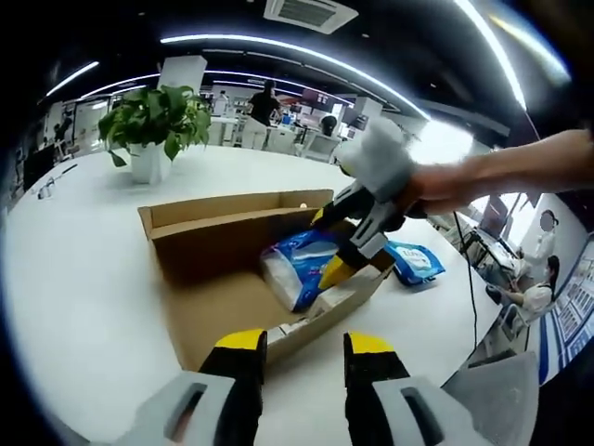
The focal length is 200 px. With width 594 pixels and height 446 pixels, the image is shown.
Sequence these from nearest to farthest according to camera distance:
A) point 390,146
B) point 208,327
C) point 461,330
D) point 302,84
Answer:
point 390,146
point 208,327
point 461,330
point 302,84

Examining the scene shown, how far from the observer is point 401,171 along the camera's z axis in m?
0.173

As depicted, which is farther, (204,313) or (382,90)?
(382,90)

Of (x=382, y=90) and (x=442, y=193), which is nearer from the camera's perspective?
(x=442, y=193)

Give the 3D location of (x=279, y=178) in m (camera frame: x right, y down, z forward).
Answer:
(-0.094, -0.227, 0.671)

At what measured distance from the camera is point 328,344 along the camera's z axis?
0.750ft

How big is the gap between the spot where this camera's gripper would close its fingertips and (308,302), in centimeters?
13.3

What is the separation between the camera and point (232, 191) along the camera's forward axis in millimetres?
492

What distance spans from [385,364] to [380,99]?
6.221 meters

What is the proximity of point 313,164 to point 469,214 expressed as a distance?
3982 mm

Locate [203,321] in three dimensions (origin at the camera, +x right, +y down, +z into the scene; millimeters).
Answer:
(-122, 94, 198)

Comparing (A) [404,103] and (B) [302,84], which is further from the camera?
(B) [302,84]

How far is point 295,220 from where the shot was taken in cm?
30.2

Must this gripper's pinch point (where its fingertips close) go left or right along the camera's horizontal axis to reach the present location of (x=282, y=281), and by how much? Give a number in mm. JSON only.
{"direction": "left", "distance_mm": 29}

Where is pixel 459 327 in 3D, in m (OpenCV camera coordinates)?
(0.342, 0.189, 0.304)

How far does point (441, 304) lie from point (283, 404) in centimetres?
39.2

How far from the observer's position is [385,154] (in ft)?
0.538

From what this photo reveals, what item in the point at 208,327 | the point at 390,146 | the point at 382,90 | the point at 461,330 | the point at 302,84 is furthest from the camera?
the point at 302,84

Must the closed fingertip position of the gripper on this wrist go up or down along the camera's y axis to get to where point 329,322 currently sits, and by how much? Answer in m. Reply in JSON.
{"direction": "down", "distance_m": 0.042}

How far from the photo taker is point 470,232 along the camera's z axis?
810mm

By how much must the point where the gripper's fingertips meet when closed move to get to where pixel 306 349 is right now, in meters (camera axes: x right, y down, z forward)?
(0.003, 0.081, 0.091)

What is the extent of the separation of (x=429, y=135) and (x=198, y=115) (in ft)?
17.685

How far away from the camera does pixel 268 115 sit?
226.8 cm

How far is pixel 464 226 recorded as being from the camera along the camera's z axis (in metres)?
1.602

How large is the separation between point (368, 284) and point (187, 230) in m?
0.222

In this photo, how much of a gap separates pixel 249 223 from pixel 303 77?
6.341 m

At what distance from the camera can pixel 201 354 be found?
0.165 meters
